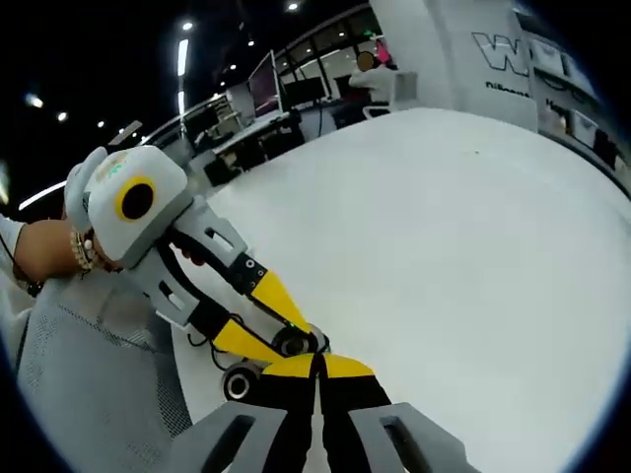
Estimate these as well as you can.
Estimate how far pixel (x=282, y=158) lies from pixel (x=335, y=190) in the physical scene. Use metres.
Best guess: 0.317 m.
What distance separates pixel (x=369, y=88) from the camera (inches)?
It's about 56.9 in away.
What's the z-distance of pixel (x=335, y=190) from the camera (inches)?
Looks like 12.3 in.
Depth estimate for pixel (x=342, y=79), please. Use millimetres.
Its depth is about 2476 mm.
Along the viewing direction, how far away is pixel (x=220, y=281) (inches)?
It's about 9.3 in away.
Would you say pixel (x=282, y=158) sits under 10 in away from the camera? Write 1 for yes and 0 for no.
0
